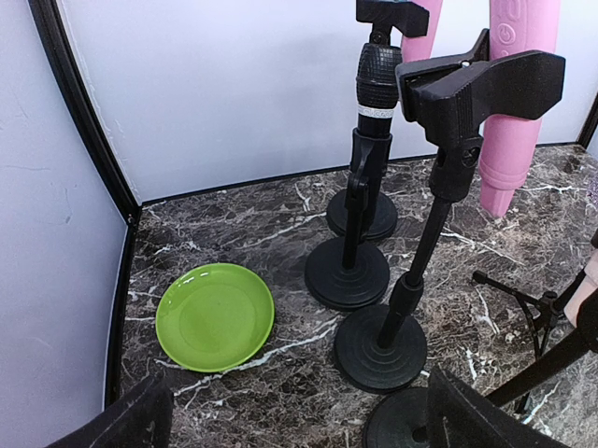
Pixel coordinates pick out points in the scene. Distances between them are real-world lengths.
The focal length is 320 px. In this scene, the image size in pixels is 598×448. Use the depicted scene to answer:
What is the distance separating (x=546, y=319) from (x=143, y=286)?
54.9cm

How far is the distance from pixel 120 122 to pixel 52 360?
373 mm

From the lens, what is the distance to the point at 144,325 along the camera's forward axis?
381mm

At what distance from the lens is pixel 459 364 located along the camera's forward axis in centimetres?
31.6

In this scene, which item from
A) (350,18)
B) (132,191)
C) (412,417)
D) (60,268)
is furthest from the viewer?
(132,191)

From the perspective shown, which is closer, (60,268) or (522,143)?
(522,143)

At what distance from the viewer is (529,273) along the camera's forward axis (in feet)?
1.26

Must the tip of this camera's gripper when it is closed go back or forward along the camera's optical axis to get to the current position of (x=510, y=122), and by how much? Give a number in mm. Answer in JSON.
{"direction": "forward", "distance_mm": 35}

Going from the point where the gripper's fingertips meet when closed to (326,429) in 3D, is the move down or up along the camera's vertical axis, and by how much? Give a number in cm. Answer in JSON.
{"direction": "down", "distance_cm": 15.8}

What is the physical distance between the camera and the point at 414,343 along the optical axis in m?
0.33

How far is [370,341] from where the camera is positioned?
332 mm

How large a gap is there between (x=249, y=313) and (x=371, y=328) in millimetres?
147

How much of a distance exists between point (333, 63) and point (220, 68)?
17.3 centimetres

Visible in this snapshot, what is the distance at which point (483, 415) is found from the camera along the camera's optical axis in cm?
5.9

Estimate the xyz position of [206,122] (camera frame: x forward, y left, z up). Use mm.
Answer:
(492, 138, 167)

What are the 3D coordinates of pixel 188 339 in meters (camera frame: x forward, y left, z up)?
(0.361, 0.125, -0.139)

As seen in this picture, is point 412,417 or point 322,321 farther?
point 322,321

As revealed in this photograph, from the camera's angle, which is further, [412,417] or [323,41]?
[323,41]

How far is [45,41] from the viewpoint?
302 millimetres

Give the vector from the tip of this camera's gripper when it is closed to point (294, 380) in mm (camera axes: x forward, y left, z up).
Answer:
(233, -2, -117)

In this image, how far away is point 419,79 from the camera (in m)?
0.12

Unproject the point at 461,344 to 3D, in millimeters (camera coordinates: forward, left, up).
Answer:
(332, -206, -145)

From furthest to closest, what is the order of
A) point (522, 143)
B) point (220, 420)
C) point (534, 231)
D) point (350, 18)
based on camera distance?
point (534, 231), point (350, 18), point (220, 420), point (522, 143)

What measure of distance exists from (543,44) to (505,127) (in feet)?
0.16

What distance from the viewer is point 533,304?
1.104ft

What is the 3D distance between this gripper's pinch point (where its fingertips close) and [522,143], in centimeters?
15.7

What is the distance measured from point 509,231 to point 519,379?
41.1cm
